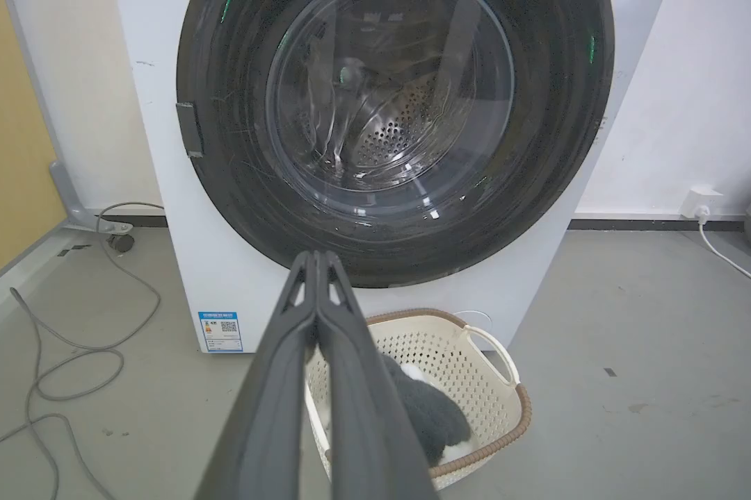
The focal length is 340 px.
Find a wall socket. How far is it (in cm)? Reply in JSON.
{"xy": [702, 195], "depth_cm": 104.6}
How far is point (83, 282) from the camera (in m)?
0.90
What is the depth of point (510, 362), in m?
0.50
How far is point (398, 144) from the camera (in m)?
0.49
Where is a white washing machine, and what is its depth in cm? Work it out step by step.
Pixel: (377, 129)
Edges: (157, 176), (588, 176)
Size in pixels = 588 - 157 = 431 px
Real size ≈ 60.1 cm
Depth = focal length · real size / size in pixels = 340 · 60.1 / 431 = 47.4 cm
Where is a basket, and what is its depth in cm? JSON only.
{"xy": [421, 335], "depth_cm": 61.6}
